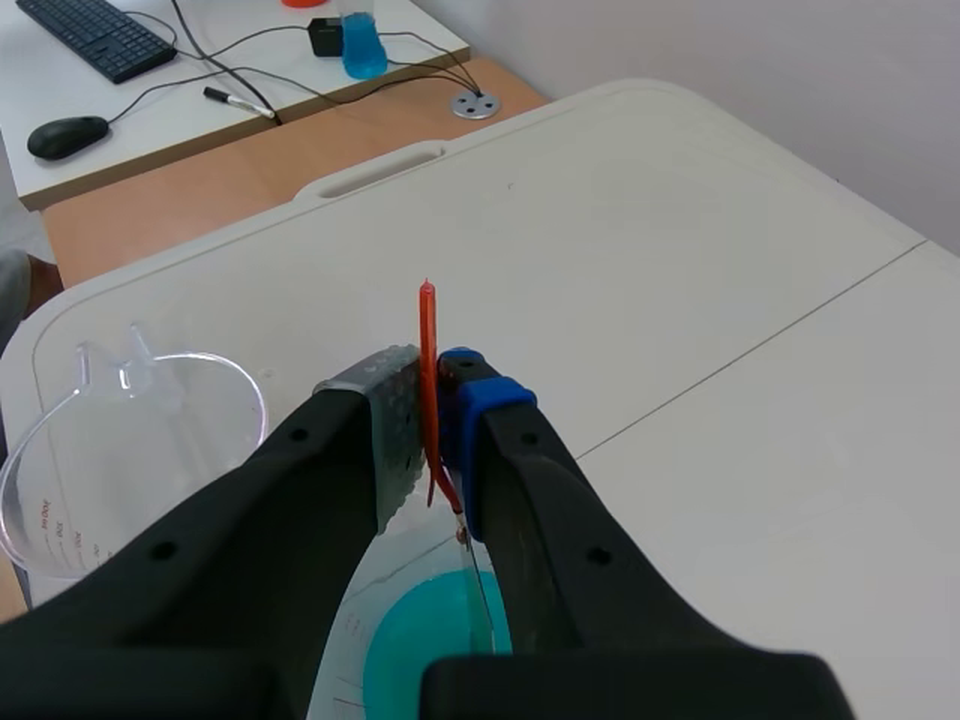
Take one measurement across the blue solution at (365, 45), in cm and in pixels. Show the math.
True span ≈ 5.7 cm
Endpoints: (344, 46), (382, 45)
Span in pixels = √((382 - 344)² + (46 - 45)²) = 38 px
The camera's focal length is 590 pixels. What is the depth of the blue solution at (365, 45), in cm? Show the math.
Distance = focal length × true span / span in pixels = 590 × 5.7 / 38 = 88.5 cm
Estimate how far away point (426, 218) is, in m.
0.406
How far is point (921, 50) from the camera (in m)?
0.456
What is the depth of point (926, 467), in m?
0.295
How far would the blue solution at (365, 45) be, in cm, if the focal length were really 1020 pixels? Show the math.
Distance = focal length × true span / span in pixels = 1020 × 5.7 / 38 = 153.0 cm
